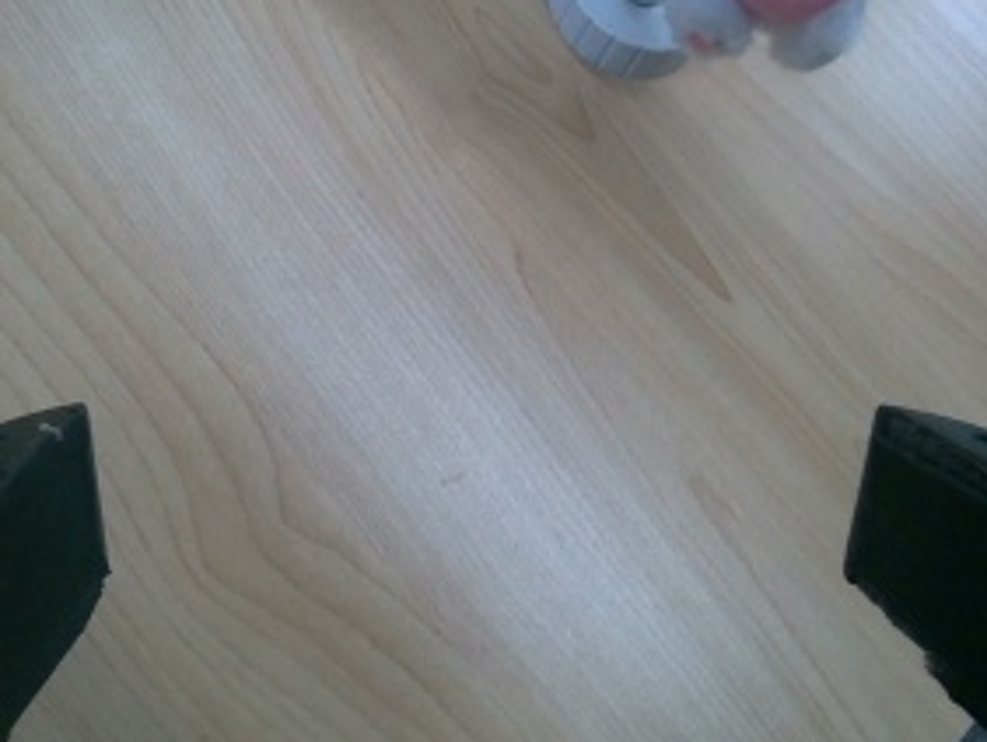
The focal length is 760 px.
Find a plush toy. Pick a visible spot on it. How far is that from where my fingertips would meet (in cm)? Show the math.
Where the fingertips would meet: at (464, 428), depth ≈ 11.2 cm
Plush toy: at (799, 1), depth ≈ 17.9 cm
Ahead = object depth - fingertip depth = 17.9 - 11.2 = 6.7 cm
Right of the fingertips ≈ 8.5 cm
Down from the fingertips ≈ -9.7 cm
Distance = √(ahead² + right² + down²) = √(6.7² + 8.5² + (-9.7)²) = 14.5 cm
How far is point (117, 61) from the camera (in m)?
0.239
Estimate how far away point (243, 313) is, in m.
0.230
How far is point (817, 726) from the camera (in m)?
0.233
